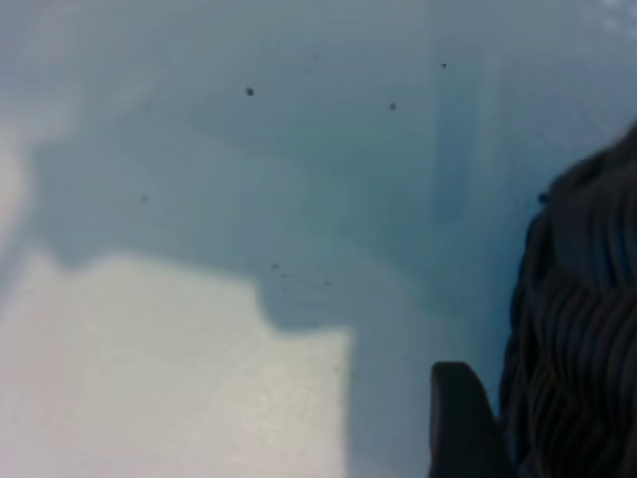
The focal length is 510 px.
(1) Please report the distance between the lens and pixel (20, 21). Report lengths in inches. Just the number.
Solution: 5.3
